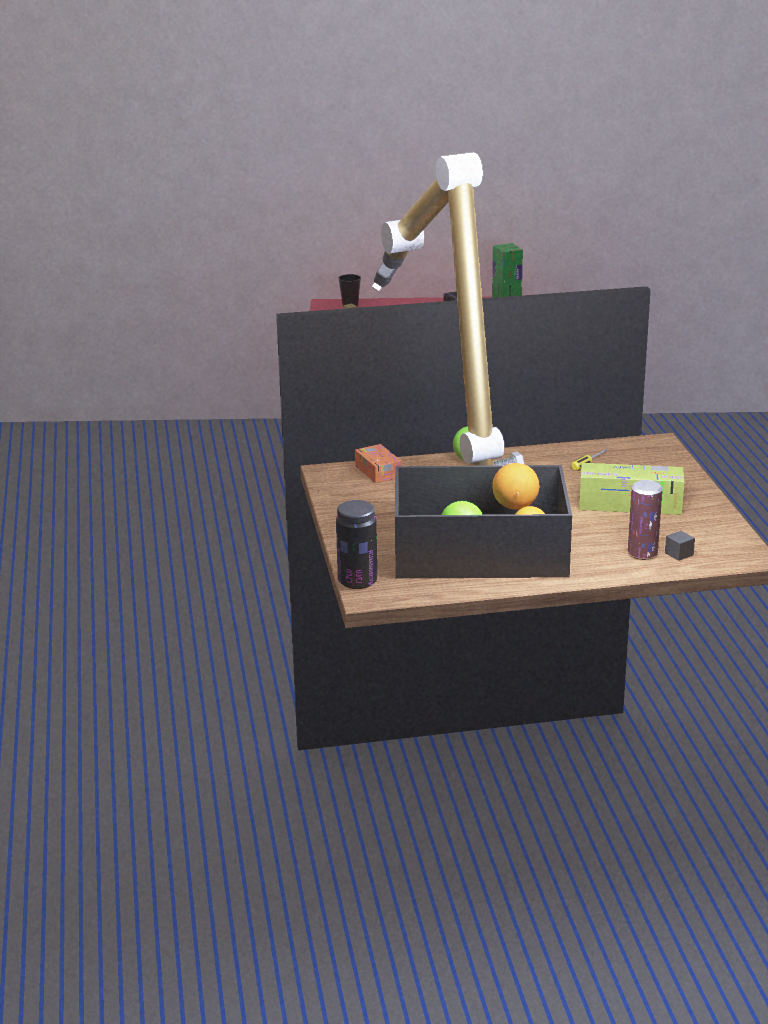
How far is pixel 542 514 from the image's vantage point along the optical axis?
2.664 meters

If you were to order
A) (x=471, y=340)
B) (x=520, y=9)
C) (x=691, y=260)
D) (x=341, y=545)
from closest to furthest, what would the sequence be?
(x=341, y=545), (x=471, y=340), (x=520, y=9), (x=691, y=260)

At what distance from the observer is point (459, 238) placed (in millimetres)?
2782

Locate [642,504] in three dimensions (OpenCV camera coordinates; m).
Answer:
(0.446, -0.013, 2.714)

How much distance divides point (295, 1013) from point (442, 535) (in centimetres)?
98.1

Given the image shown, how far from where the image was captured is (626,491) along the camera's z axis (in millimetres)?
2910

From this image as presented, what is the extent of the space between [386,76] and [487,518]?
265.1cm

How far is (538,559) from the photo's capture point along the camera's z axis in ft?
8.853

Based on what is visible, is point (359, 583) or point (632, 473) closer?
point (359, 583)

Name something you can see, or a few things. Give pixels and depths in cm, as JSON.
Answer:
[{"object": "box", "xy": [377, 463], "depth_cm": 304.9}, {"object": "can", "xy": [644, 519], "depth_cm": 272.6}]

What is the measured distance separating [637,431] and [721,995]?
1.206 meters

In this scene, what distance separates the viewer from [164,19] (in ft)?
15.903

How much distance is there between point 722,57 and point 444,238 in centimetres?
103.3

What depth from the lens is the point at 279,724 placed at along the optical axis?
3.804m

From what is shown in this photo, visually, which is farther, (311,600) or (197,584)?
(197,584)

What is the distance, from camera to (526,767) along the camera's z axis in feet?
11.925

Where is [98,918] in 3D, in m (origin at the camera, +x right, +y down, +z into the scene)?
(-0.580, 0.826, 3.200)

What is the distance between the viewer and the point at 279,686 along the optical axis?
395.2 centimetres
